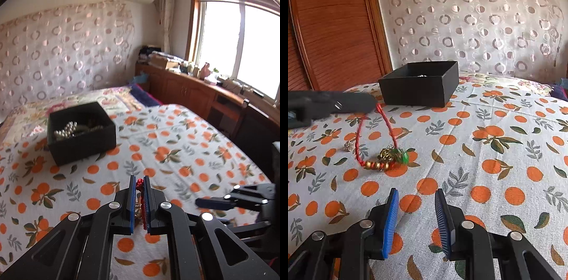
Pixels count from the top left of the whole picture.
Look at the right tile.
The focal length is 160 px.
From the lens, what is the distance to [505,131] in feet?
0.680

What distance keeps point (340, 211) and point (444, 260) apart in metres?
0.112

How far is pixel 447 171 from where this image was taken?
6.52 inches

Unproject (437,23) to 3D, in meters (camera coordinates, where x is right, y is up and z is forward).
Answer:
(0.152, 1.517, 1.685)

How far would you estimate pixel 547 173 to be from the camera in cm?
14.2

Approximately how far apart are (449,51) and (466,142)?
6.829 ft

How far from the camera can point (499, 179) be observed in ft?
0.488

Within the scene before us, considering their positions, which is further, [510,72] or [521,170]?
[510,72]

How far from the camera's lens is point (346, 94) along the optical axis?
11.7cm

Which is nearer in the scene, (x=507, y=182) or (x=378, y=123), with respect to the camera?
(x=507, y=182)

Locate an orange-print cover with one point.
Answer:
(509, 160)

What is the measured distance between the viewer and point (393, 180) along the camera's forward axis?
0.164m

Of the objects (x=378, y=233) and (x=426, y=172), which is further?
(x=426, y=172)

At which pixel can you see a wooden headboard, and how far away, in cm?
[334,35], 78.6 cm

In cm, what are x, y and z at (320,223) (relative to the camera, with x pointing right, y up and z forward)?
(-11.2, -8.5, 12.5)

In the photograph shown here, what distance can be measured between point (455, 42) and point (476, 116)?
199.1 centimetres

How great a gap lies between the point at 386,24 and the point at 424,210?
2.537 meters

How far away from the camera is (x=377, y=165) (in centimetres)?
17.5

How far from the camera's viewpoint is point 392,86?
11.14 inches

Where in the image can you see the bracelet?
(389, 160)
